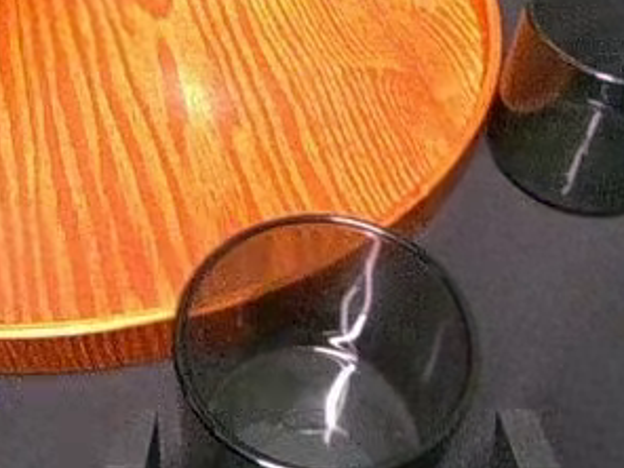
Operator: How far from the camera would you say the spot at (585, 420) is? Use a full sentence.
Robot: The camera sees the spot at (585, 420) at a depth of 23.4 cm.
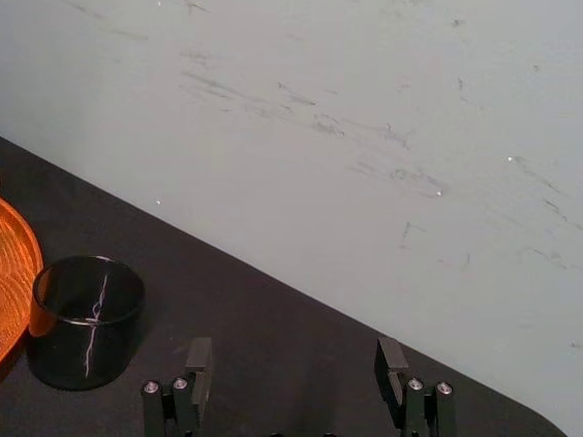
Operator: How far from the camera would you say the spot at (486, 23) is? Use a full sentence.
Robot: The camera sees the spot at (486, 23) at a depth of 32.7 cm.
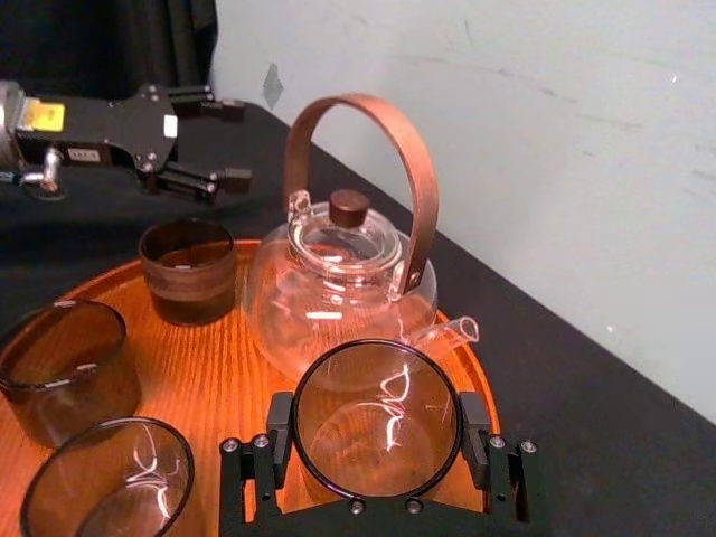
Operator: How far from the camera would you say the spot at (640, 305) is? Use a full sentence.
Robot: The camera sees the spot at (640, 305) at a depth of 36.4 cm.
